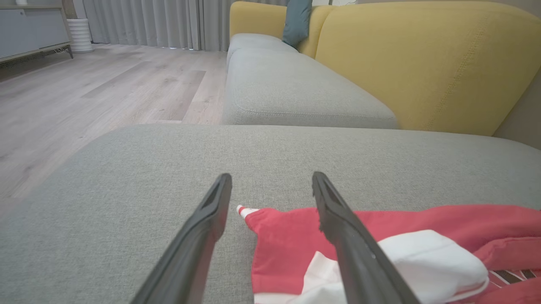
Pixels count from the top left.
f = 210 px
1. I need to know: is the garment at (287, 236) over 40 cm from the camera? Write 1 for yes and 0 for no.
0
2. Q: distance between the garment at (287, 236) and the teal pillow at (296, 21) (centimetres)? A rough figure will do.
~189 cm.
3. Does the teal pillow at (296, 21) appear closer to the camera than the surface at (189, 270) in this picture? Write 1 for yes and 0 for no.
0
